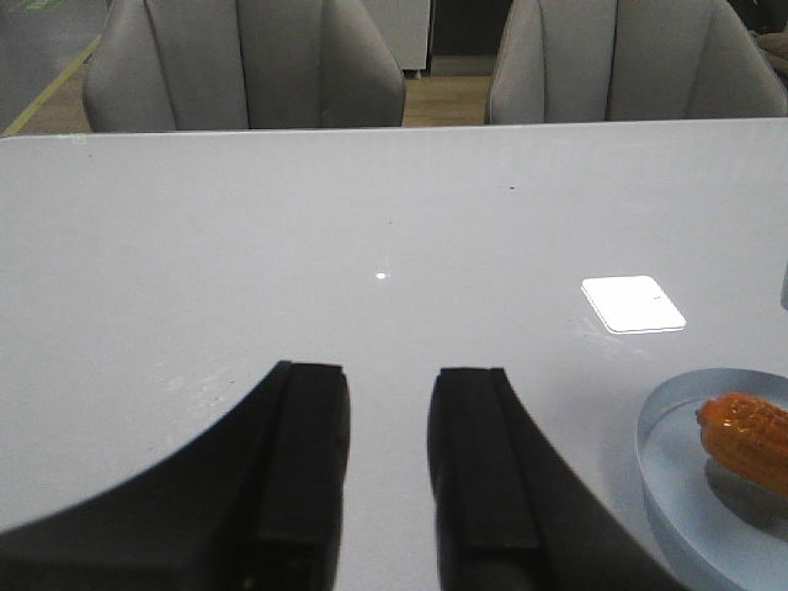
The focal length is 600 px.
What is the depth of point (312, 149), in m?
0.768
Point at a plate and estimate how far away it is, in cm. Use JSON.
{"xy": [720, 528], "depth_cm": 35.3}
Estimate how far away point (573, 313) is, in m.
0.515
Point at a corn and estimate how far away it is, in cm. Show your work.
Position in the image: (743, 427)
Opposite edges: (734, 471), (768, 402)
Size in pixels = √((768 - 734)² + (471 - 402)²) = 77 px
Real size ≈ 4.7 cm
Distance = focal length × real size / size in pixels = 600 × 4.7 / 77 = 36.6 cm
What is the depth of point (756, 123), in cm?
89.0
